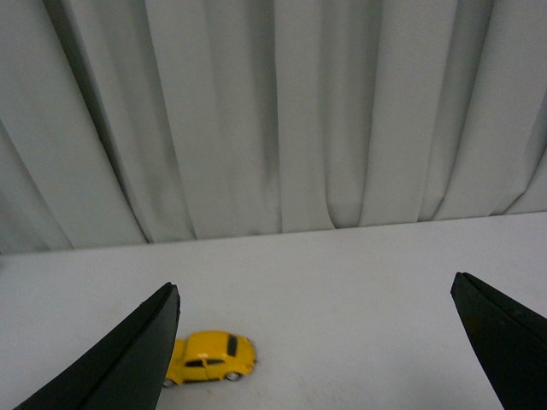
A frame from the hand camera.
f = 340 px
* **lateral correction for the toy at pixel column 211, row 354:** left
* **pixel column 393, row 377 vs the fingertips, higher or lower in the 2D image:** lower
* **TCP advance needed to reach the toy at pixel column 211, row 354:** 147 mm
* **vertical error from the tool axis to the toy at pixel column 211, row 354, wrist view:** 230 mm down
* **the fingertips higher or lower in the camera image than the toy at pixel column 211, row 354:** higher
